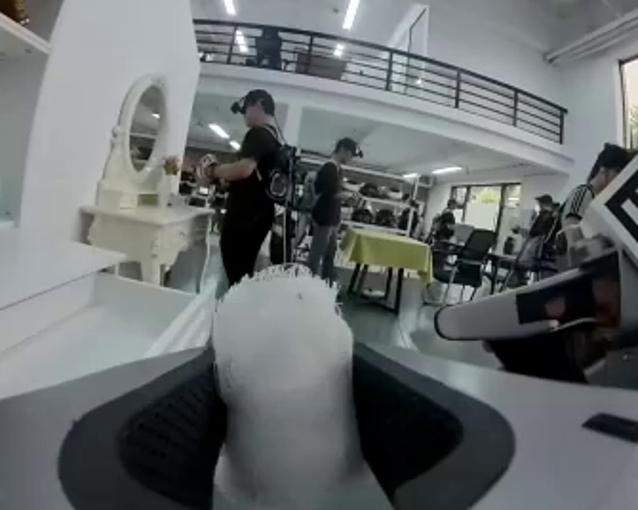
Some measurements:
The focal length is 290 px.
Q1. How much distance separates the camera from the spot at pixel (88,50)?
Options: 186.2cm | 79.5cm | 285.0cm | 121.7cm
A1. 79.5cm

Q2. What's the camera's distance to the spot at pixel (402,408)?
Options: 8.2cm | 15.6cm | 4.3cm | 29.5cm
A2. 8.2cm

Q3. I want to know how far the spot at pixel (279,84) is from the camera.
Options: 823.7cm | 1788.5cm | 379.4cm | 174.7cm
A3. 379.4cm

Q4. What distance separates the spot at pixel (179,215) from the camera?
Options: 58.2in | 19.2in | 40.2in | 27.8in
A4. 58.2in

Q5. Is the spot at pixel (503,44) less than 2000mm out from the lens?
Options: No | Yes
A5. No

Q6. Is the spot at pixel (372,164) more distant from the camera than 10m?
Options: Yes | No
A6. No

